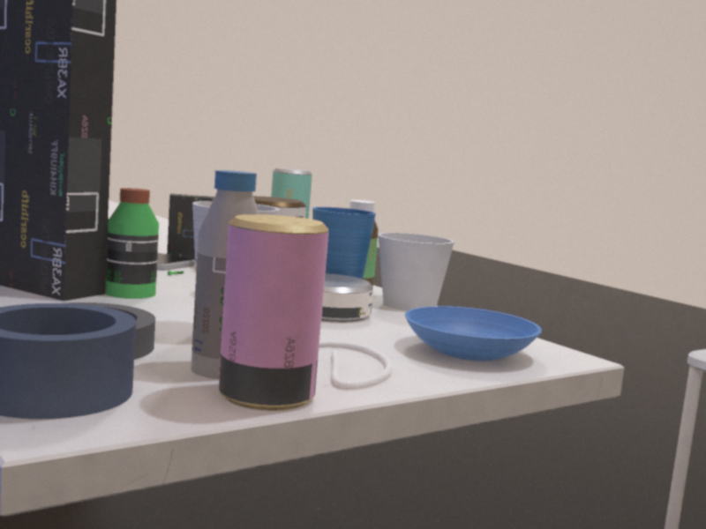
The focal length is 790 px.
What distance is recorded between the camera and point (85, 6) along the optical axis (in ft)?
2.435

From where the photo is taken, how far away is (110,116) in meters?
0.789

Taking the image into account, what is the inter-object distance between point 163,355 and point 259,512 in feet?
4.316

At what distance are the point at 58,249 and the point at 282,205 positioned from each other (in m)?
0.222

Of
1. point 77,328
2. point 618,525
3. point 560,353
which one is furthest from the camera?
point 618,525

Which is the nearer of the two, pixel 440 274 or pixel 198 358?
pixel 198 358

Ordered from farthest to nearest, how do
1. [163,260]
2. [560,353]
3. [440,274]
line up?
[163,260], [440,274], [560,353]

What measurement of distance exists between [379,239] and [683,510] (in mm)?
1576

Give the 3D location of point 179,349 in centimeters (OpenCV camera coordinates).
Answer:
(-14.0, 6.9, 64.0)

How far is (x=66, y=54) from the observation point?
2.426ft

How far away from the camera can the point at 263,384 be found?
1.669ft

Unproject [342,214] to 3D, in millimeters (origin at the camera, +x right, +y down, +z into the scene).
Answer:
(-11, -54, 852)

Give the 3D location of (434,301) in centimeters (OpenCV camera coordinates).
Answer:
(9.0, 4.1, 87.7)

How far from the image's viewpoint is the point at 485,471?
7.166ft

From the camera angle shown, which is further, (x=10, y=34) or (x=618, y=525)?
(x=618, y=525)

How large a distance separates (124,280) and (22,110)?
19.3cm

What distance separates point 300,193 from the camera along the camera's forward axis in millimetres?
1045

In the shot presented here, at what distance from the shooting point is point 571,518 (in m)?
1.938

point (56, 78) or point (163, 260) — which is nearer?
point (56, 78)

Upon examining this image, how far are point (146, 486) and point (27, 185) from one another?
43.7 cm

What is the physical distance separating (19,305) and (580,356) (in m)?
0.479

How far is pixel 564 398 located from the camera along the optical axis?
66.8 centimetres

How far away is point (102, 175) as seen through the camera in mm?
791
